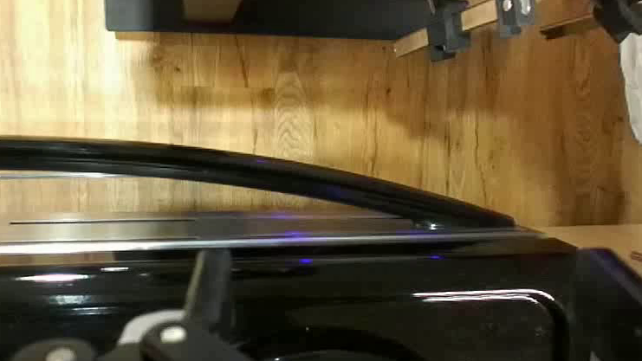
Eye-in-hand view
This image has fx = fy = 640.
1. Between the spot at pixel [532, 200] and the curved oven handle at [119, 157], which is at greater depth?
the spot at pixel [532, 200]
